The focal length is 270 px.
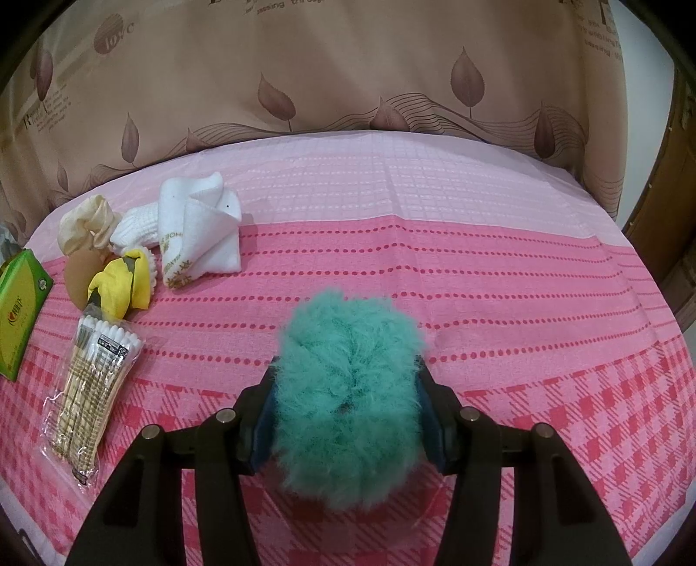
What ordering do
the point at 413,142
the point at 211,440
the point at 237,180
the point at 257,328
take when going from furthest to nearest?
the point at 413,142
the point at 237,180
the point at 257,328
the point at 211,440

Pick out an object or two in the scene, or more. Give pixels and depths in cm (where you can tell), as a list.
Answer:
- white towel (200,227): 13.6 cm
- cream scrunchie (83,222)
- leaf-print curtain (348,65): 24.1 cm
- fluffy teal ball (348,401): 9.2 cm
- cotton swab pack (92,383)
- pink checked cloth (479,270): 16.2 cm

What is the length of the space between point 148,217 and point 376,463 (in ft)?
0.74

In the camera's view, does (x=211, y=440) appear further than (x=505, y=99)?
No

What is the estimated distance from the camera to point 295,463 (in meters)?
0.08

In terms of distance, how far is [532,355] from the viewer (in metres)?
0.12

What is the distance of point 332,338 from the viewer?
10.8 centimetres

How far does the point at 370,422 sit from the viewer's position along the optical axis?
0.286ft

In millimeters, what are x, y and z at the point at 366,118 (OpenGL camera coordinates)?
(27, 236, -303)

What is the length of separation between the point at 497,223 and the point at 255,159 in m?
0.27

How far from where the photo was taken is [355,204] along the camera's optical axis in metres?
0.21

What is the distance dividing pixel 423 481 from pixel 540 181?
1.183 feet

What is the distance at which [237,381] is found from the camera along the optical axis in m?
0.12

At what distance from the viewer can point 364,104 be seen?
0.941ft

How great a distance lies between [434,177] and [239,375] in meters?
0.24

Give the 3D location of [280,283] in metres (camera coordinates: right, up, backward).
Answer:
(-0.039, 0.007, -0.157)

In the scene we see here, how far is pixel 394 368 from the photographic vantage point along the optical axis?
0.10 m

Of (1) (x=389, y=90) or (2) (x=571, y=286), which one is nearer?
(2) (x=571, y=286)
